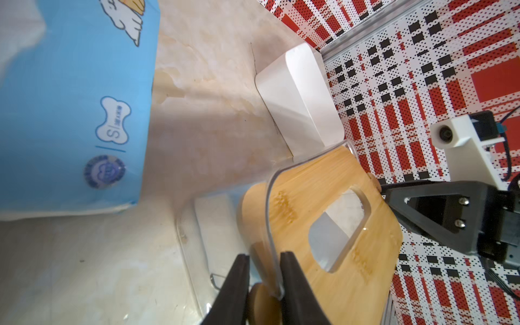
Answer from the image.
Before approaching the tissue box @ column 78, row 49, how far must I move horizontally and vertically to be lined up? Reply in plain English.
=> The planar move that aligns the end effector with the tissue box is 8.7 cm to the left and 9.3 cm up.
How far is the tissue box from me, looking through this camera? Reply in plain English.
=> The distance between the camera and the tissue box comes out to 8.6 cm.
